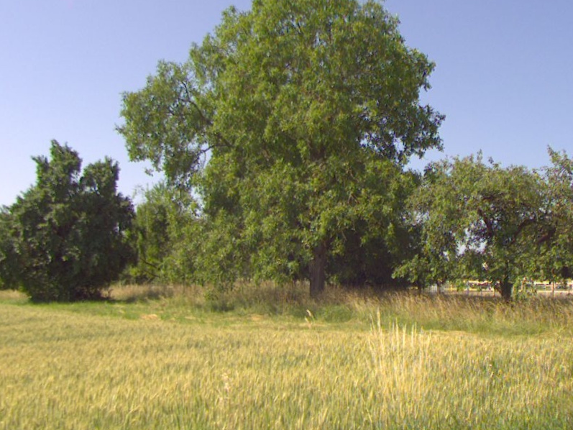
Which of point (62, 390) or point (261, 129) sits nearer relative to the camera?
point (62, 390)

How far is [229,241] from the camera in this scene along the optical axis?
2887 cm

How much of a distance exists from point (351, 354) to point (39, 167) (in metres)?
29.2

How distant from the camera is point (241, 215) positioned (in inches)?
1229

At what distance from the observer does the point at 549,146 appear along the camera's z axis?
24.3 meters

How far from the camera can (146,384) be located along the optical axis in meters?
6.35

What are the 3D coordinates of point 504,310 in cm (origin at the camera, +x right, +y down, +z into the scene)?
(685, 289, 2202)

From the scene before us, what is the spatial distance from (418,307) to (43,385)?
18.3 meters

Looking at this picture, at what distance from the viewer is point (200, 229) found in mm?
32488

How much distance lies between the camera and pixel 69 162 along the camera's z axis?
35405 mm

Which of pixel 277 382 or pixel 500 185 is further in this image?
pixel 500 185

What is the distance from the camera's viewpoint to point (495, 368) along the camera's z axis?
7.60 metres

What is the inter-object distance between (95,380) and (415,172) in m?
24.7

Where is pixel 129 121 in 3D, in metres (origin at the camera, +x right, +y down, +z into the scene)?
(-6.77, -3.85, 31.68)

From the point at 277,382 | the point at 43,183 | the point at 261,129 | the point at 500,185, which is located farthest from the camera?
the point at 43,183

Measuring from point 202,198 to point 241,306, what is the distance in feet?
15.3

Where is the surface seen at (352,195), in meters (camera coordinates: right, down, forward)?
(2.53, -0.68, 27.23)

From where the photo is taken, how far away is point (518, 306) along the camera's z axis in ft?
70.0

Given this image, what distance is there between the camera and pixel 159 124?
34.5 m

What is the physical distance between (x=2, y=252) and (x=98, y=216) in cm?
453

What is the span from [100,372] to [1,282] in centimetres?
3065

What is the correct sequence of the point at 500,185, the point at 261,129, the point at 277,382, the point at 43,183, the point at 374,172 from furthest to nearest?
the point at 43,183
the point at 261,129
the point at 374,172
the point at 500,185
the point at 277,382

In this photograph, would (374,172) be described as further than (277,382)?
Yes
